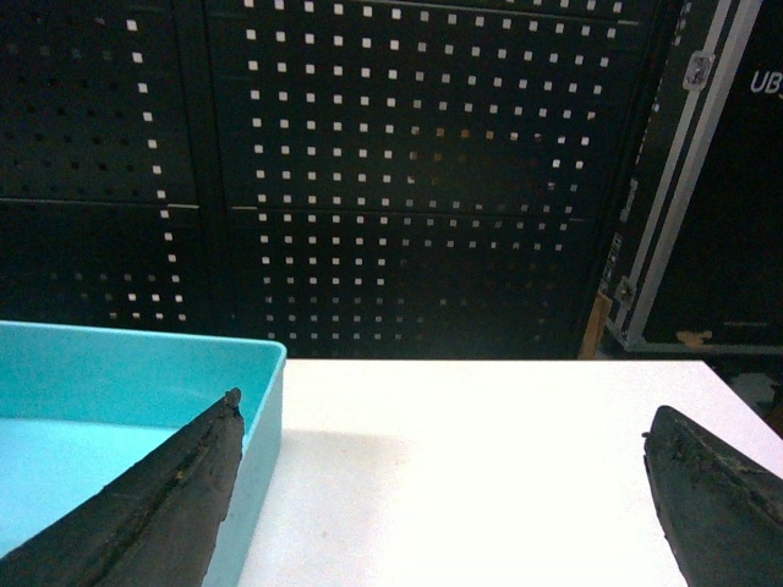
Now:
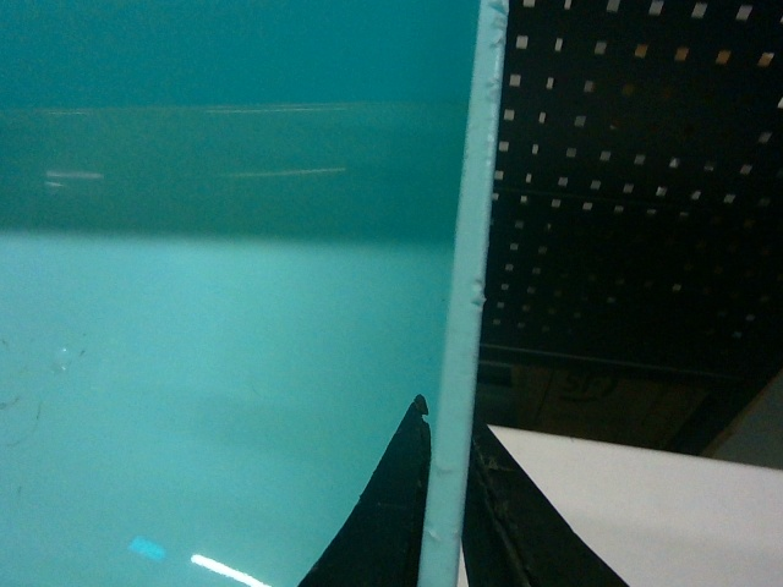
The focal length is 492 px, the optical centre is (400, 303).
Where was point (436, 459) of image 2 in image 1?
moved
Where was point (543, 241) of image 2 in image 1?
[381, 253]
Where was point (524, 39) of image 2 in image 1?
[338, 96]
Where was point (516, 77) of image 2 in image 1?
[338, 123]
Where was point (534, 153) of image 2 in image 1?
[360, 180]
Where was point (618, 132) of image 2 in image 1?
[416, 161]
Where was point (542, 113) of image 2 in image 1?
[361, 149]
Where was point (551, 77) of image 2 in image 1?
[362, 122]
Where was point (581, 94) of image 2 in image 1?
[385, 134]
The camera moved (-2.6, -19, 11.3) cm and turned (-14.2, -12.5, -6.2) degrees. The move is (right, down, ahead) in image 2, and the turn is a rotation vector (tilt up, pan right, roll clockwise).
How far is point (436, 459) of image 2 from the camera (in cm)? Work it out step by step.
Same point in image 1: it moved, so can't triangulate
Estimated depth ≈ 7.5 cm
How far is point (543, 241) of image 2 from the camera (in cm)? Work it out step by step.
Same point in image 1: (381, 253)
Lens distortion: small
With the camera's turn undone = (381, 253) rotated by (14.2, 12.5, 6.2) degrees = (505, 126)
Parallax in y = 126 − 241 = -115 px
Pixels from centre = 126 − 303 = -177 px
Depth = (focal length × move down − pixels from centre × move ahead) / parallax = (492 × (-19) − (-177) × 11.3) / (-115) = (-9348 − (-2000.1)) / (-115) = -7347.9 / (-115) = 63.9 cm
